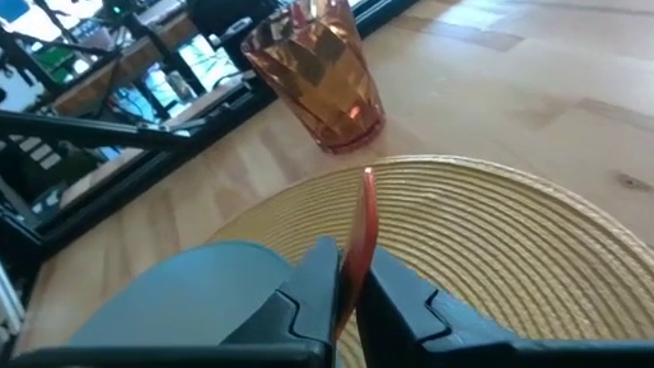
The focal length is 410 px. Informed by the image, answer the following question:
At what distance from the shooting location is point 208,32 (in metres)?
0.46

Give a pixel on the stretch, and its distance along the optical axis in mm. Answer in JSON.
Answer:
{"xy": [355, 255], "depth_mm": 89}

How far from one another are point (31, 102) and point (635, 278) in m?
1.74

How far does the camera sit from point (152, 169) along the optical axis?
1.599 ft

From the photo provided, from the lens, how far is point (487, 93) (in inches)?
12.79

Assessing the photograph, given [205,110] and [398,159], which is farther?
[205,110]

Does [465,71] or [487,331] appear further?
[465,71]

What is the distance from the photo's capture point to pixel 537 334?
182mm

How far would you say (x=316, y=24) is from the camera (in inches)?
11.41

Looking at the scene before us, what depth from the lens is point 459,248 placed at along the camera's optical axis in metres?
0.23

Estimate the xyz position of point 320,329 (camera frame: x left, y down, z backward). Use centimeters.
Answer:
(0.1, 2.2, -6.2)

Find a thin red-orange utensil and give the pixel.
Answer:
(363,212)

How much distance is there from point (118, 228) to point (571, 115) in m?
0.44

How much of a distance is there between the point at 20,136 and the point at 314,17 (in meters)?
0.33

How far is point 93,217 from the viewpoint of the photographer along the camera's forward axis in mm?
484

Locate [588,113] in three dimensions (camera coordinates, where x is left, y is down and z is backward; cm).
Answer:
(-16.3, -4.4, -26.3)

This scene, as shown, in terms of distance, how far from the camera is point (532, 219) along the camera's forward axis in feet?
0.73

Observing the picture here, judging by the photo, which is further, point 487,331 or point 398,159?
point 398,159

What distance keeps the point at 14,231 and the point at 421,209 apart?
0.46m

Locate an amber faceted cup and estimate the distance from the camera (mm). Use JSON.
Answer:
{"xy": [322, 71], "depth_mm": 306}
